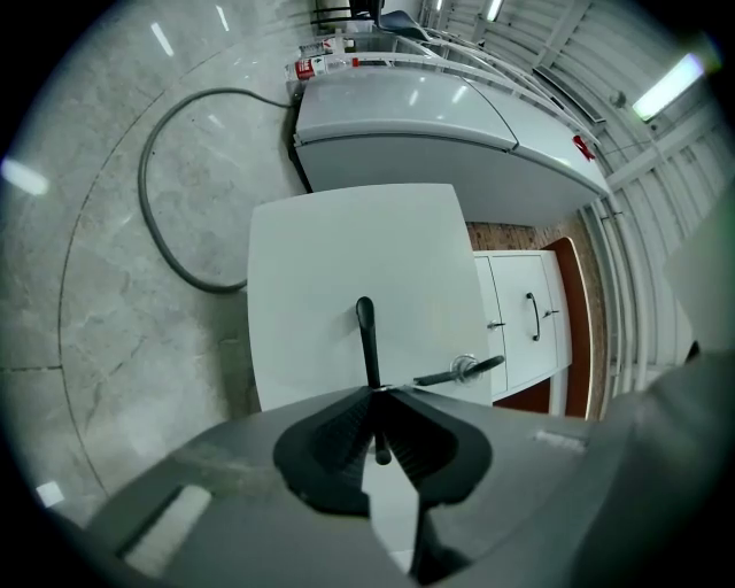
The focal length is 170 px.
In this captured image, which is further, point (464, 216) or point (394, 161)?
point (464, 216)

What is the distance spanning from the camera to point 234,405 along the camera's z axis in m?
0.159

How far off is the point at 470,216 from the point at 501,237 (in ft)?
1.074

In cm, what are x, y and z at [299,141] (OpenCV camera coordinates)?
(-18.7, -40.1, 33.7)

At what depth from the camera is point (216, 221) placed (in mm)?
164

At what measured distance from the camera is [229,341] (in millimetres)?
176

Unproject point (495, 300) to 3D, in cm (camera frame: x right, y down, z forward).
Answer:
(25.8, 0.5, 31.9)

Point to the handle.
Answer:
(364, 332)

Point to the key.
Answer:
(461,371)

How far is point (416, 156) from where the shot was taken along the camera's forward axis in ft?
1.400

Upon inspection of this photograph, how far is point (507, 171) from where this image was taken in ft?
1.480

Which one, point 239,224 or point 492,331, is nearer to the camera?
point 239,224

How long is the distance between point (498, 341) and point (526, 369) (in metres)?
0.112

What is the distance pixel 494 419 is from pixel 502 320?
1.132 feet

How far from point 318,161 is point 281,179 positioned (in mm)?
138

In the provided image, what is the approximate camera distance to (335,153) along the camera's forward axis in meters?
0.395

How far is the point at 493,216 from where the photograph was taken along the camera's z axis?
0.782 metres

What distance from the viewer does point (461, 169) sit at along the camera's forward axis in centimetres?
47.3

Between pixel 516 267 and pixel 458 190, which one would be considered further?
pixel 458 190
